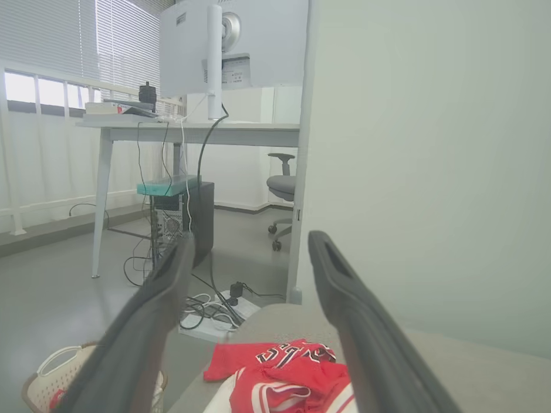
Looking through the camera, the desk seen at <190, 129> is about 1.002 meters away.
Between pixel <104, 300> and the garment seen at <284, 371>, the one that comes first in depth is the garment seen at <284, 371>.
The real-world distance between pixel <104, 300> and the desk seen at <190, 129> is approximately 0.900 meters.
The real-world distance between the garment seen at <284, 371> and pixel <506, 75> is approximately 0.801 meters.
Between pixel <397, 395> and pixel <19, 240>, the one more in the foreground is pixel <397, 395>.
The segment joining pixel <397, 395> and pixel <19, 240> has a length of 2.280 meters.
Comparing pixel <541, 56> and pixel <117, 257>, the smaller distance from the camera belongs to pixel <541, 56>.
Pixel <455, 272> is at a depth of 0.789 meters.
